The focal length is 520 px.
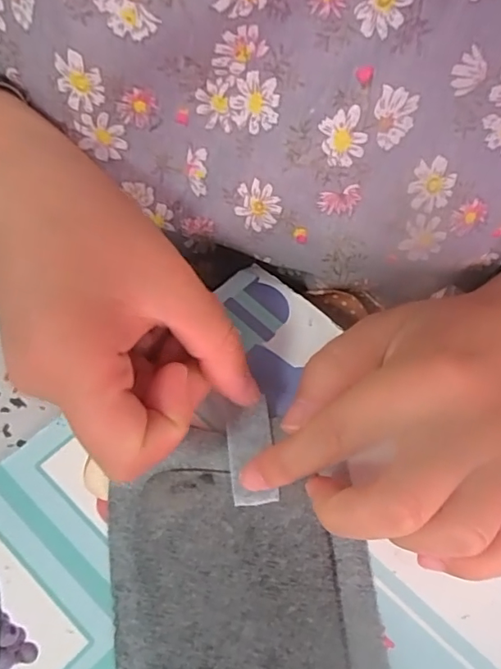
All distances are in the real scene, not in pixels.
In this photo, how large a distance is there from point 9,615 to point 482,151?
24.8 cm

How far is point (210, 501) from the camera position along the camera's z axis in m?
0.203

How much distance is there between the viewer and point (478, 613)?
0.176m

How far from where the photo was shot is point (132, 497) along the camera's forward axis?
20.8cm

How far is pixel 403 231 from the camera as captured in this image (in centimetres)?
22.3

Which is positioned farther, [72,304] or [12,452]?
[12,452]

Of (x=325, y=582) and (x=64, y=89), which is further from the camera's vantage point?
(x=64, y=89)

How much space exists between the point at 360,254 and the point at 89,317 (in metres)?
0.122

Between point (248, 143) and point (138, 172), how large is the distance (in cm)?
5.1

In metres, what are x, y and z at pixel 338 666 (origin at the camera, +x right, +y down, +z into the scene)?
(0.032, 0.120, 0.169)

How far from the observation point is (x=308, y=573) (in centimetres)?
18.6

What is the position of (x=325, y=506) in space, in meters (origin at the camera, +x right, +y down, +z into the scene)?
(0.026, 0.059, 0.166)

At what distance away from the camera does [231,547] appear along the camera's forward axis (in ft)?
0.633

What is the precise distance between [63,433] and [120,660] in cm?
9.3

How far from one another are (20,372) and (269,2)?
14.6cm

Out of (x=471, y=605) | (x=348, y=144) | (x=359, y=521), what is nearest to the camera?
(x=359, y=521)

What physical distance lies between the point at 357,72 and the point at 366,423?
12.7 centimetres

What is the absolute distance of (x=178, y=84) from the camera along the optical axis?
211 mm

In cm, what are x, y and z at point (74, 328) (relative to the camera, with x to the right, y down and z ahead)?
(-5.3, 0.0, 16.9)

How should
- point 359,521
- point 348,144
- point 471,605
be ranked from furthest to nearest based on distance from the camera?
1. point 348,144
2. point 471,605
3. point 359,521

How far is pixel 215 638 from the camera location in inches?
6.95

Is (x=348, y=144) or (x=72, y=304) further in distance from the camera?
(x=348, y=144)

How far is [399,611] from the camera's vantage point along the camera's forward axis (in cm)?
18.0
